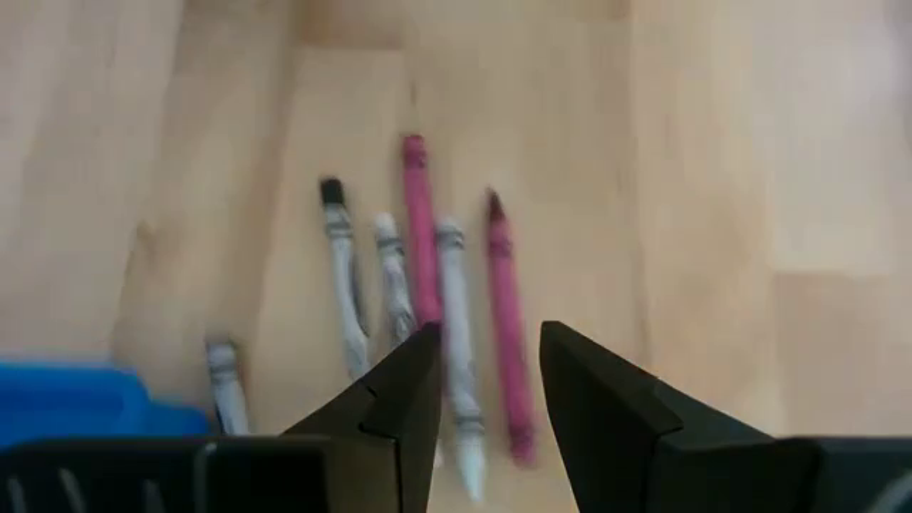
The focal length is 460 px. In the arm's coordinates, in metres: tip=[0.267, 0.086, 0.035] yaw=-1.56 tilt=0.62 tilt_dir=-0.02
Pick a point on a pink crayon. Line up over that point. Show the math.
Pink crayon: at (502, 271)
Going straight down, the gripper lands at: (481, 350)
Gap right in the image ≈ 0.007 m
Gap up in the image ≈ 0.026 m
Image right, in the arm's axes = (cos(yaw), sin(yaw)) = (cos(-1.56), sin(-1.56)) = (0.011, -1.000)
Image up, in the arm's axes = (-sin(yaw), cos(yaw)) = (1.000, 0.011)
Move = gap right × image right + gap up × image up = 0.007 × (0.011, -1.000) + 0.026 × (1.000, 0.011) = (0.026, -0.007) m
Target = tip + move = (0.267, 0.086) + (0.026, -0.007) = (0.293, 0.079) m
Length of the move = √(0.026² + (-0.007)²) = 0.027 m
Lined up before moving (within 0.02 m)? 0.027 ≥ 0.02, so no
